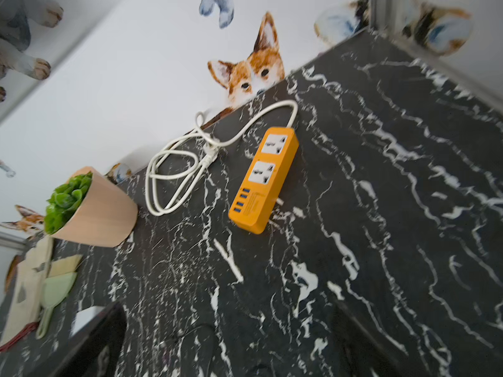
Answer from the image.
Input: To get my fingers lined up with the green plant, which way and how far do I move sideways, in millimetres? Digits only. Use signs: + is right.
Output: -267
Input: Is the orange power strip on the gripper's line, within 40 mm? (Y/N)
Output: N
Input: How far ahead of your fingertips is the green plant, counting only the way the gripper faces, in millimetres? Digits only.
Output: 238
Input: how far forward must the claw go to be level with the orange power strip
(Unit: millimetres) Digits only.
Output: 222
